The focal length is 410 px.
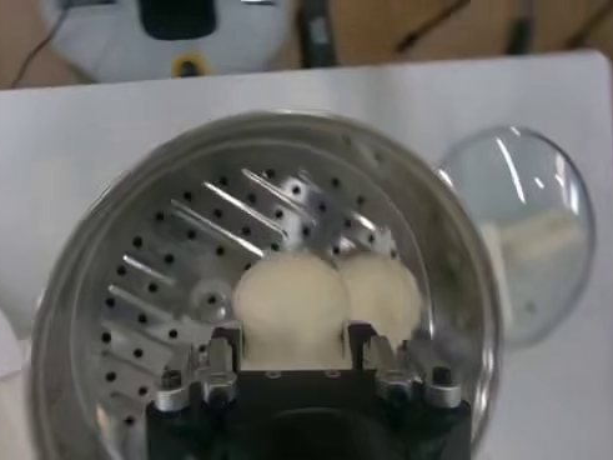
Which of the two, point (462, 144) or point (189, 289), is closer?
point (189, 289)

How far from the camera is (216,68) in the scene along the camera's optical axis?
3.047ft

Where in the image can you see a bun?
[290, 304]

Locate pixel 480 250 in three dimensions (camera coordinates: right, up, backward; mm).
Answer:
(113, -14, -279)

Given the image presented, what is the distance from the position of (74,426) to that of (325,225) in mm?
219

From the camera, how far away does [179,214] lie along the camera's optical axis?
28.4cm

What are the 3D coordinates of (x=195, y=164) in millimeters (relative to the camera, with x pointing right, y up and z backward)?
(-79, 46, -286)

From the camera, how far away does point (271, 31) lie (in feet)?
3.19

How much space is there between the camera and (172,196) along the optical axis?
28.1 centimetres

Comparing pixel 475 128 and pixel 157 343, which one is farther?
pixel 475 128

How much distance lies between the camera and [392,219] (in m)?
0.34

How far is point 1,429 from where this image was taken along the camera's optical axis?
21.6 centimetres

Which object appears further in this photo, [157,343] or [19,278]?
[19,278]

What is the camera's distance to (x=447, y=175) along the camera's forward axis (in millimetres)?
532

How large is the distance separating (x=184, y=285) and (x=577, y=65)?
24.10 inches

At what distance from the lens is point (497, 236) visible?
316 millimetres

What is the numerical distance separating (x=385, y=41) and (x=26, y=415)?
4.413 ft

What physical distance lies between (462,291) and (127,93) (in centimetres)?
36.3
